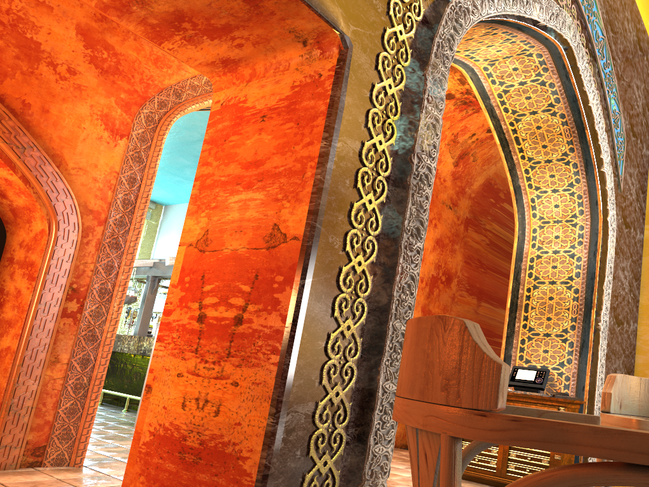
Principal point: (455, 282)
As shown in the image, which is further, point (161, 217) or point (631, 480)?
point (161, 217)

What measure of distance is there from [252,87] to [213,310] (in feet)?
4.31

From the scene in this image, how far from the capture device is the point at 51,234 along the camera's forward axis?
4415 mm

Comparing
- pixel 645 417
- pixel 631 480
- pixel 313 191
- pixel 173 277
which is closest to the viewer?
pixel 631 480

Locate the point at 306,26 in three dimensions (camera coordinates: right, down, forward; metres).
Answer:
(-0.77, -1.29, 2.73)

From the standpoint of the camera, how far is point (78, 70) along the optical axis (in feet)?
15.0

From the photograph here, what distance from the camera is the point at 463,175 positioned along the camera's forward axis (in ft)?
31.3

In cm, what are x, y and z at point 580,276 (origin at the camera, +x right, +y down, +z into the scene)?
(150, -6, 645)

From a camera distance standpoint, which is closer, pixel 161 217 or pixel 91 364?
pixel 91 364

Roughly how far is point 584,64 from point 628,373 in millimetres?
4218

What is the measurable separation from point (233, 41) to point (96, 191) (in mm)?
2661

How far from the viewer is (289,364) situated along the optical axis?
250cm

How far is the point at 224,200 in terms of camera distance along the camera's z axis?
9.96 ft

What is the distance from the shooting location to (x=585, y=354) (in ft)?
20.3

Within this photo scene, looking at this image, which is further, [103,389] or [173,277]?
[103,389]

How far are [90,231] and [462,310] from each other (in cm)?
628

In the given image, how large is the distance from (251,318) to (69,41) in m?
3.64

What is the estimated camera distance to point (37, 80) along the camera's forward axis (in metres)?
4.33

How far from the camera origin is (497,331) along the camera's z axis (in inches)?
437

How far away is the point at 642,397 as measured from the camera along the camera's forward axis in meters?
2.30

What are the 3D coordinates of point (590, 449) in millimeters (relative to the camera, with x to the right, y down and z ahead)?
(220, 265, 855)

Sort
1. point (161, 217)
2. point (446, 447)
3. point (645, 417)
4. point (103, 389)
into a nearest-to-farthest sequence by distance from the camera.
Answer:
point (446, 447)
point (645, 417)
point (103, 389)
point (161, 217)

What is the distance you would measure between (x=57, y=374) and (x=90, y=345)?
0.32 metres
